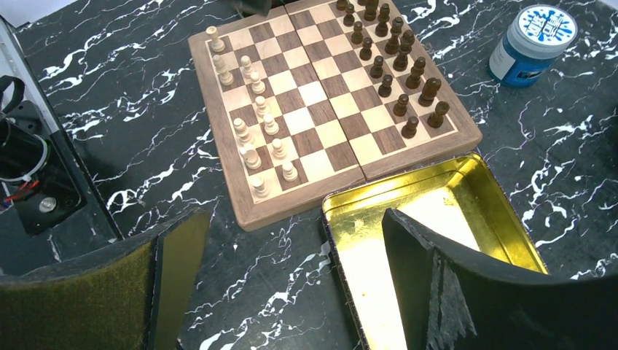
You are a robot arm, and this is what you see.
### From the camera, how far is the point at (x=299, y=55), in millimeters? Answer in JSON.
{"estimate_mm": 410}

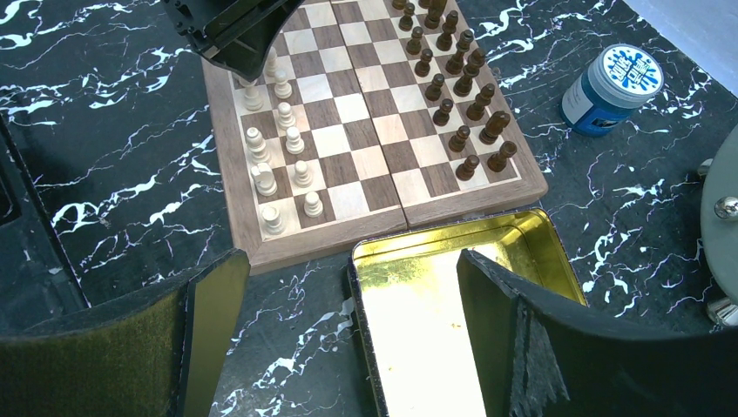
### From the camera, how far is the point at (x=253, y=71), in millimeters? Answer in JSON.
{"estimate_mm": 306}

